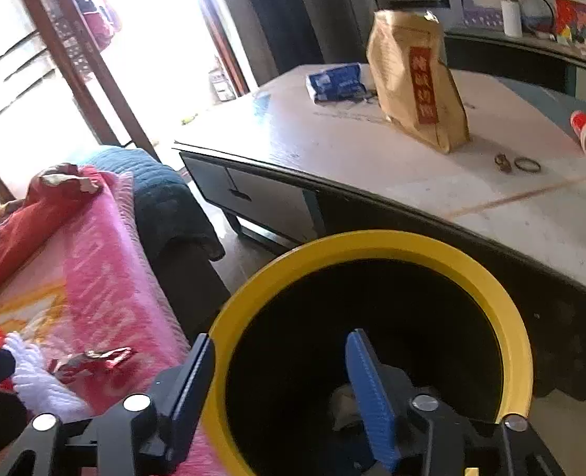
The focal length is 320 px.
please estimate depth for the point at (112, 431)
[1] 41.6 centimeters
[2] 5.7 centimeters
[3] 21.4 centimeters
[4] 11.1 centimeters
[2]
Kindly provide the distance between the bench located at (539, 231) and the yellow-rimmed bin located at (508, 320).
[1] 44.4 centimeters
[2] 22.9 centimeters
[2]
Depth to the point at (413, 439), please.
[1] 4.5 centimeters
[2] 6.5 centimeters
[2]
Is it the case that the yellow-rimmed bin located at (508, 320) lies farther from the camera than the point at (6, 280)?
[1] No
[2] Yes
[1]
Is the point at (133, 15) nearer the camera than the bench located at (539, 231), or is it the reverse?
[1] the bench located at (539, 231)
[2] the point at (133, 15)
[1]
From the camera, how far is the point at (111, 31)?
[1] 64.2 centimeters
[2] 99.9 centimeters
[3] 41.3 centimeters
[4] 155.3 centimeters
[4]
